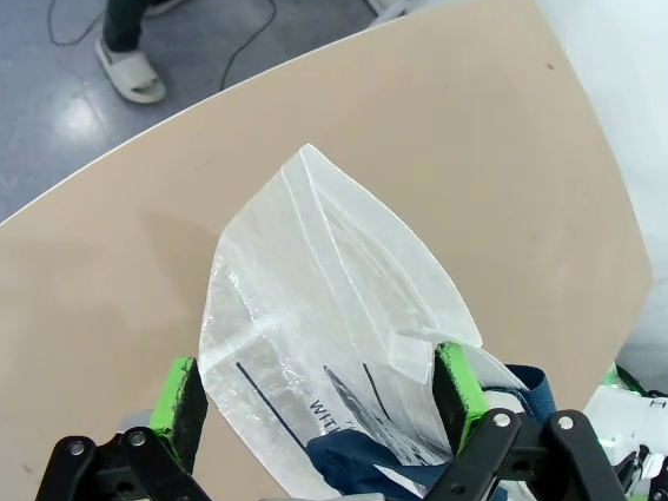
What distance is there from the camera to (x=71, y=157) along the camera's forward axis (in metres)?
1.037

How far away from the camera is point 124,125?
1106 mm

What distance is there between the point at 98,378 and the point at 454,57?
48.6cm

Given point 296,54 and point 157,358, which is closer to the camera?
point 157,358

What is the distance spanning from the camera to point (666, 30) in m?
0.761

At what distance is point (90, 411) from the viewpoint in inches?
11.10

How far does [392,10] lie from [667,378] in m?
1.928

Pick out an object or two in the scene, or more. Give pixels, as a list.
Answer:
- bag (325,297)

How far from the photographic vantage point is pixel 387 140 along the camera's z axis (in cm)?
40.4

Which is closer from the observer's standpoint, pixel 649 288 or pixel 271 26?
pixel 649 288

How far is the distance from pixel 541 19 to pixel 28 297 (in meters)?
0.725

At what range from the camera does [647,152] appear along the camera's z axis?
1020 mm

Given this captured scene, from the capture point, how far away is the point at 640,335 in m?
1.420

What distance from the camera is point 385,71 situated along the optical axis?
40.9cm

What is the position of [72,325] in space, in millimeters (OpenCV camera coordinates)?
(-201, 58, 283)

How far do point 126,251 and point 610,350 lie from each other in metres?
0.662

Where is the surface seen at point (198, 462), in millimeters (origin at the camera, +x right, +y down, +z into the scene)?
(-113, 176, 313)

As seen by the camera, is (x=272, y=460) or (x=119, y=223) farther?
(x=272, y=460)
